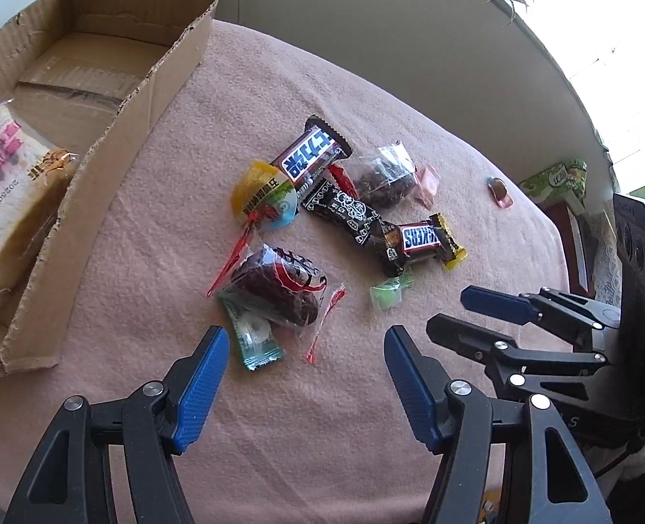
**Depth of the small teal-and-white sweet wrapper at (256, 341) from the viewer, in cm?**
The small teal-and-white sweet wrapper at (256, 341) sits about 14.8 cm away.

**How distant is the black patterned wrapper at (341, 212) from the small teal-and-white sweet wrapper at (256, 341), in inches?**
Best guess: 3.8 in.

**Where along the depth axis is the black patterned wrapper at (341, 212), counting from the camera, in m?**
Somewhere near 0.189 m.

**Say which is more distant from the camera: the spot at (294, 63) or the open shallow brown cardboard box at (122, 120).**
It's the spot at (294, 63).

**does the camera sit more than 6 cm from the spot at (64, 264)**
yes

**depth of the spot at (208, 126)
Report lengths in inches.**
I'd say 6.8 in.

